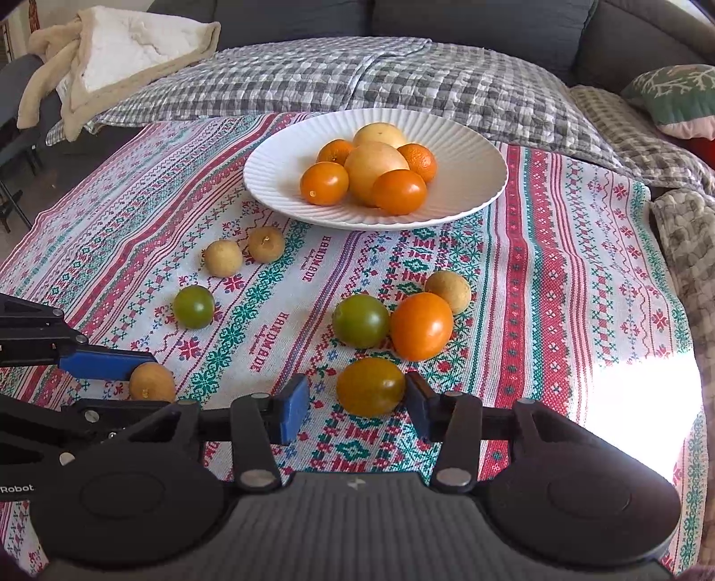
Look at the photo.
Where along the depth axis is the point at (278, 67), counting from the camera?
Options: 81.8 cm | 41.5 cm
41.5 cm
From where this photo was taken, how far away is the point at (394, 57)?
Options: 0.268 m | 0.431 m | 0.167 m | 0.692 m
0.431 m
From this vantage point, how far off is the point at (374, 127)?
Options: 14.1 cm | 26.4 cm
26.4 cm
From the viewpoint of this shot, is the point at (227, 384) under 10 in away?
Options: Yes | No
Yes
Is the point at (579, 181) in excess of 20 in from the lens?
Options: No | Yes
No
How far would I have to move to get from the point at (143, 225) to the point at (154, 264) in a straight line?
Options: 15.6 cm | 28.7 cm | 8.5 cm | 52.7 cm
8.5 cm
